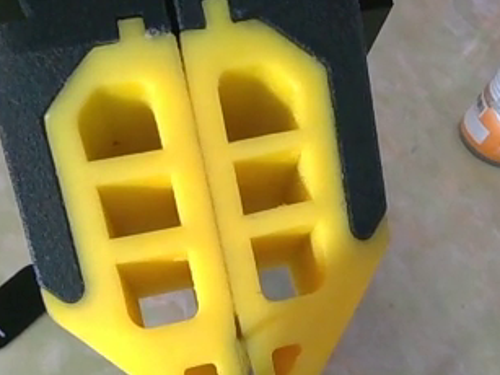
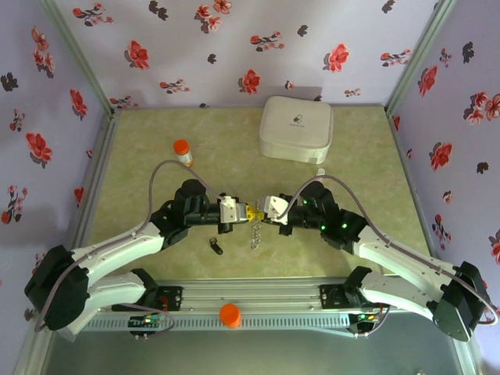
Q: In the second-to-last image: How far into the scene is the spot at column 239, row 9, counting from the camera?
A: 9 cm.
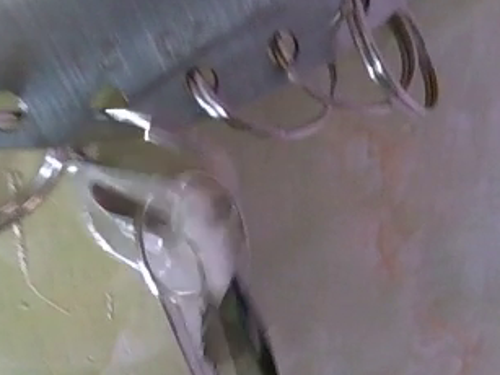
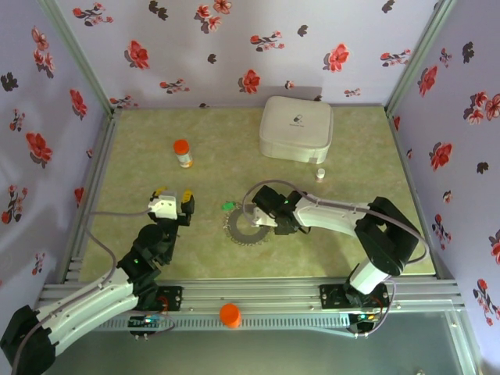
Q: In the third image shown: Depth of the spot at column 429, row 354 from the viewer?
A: 14 cm.
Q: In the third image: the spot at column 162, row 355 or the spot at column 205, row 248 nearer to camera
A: The spot at column 205, row 248.
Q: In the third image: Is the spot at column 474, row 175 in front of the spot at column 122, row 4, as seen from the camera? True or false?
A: False.
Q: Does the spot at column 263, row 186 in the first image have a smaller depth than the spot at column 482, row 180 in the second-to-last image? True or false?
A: True.
